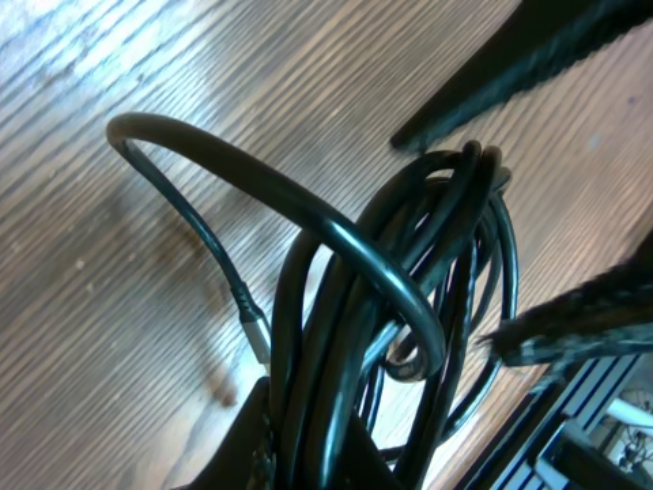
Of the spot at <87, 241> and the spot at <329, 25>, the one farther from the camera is the spot at <329, 25>.
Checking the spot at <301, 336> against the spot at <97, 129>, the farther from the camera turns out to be the spot at <97, 129>.
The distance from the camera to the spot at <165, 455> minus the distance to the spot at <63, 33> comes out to 5.3 cm.
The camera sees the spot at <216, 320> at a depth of 20.4 cm.
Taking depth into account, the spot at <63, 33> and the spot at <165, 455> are 18.5 cm apart.
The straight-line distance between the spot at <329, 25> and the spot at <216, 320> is 14.5 cm.
